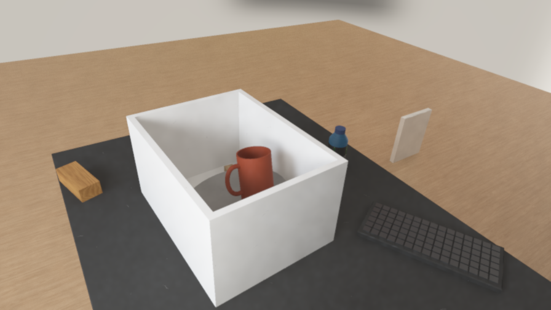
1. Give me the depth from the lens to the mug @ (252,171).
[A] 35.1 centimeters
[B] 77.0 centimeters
[B] 77.0 centimeters
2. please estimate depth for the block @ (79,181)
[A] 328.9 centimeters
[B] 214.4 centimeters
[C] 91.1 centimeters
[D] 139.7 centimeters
[C] 91.1 centimeters
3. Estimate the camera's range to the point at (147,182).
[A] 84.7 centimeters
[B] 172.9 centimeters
[A] 84.7 centimeters
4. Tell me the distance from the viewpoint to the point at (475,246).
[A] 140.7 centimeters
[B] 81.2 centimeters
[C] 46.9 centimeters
[B] 81.2 centimeters
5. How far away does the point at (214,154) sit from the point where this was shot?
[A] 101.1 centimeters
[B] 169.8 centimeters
[A] 101.1 centimeters
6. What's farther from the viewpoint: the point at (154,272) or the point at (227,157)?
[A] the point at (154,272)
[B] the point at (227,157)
[B] the point at (227,157)
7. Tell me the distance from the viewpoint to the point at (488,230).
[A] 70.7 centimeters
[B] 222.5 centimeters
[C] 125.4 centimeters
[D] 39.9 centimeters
[B] 222.5 centimeters
